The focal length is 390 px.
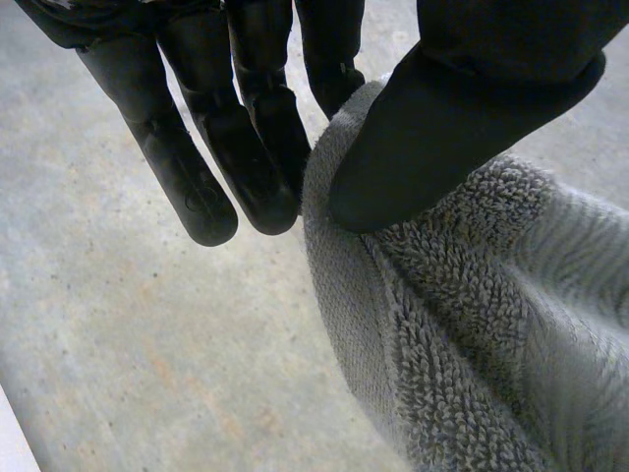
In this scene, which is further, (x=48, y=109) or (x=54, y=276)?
(x=48, y=109)

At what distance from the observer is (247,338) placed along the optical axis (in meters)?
0.70

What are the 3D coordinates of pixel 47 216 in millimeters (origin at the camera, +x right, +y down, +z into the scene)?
(-533, -45, 761)

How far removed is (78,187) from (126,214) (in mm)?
125

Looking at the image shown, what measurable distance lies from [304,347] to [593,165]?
0.74 metres

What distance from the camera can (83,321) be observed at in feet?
2.27

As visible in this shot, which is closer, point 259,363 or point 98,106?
point 259,363

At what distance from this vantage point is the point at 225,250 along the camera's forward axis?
2.485ft

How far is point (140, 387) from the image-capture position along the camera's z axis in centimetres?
65.4

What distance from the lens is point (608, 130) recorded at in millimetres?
883

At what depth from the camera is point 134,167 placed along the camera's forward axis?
2.669ft

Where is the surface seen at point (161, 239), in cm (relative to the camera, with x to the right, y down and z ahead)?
(-30.2, 0.0, 75.7)

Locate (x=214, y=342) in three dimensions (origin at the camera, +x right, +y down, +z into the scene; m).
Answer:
(-0.180, 0.185, 0.690)

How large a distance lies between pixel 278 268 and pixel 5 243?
0.53m

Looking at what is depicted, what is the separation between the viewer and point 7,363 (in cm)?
65.8

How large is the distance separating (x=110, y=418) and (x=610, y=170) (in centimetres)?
110.8

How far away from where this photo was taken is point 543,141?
34.00 inches

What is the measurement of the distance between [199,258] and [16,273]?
0.34m

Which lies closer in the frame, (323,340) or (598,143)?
(323,340)

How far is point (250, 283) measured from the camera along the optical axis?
73.5 centimetres

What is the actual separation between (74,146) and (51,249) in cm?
23.7
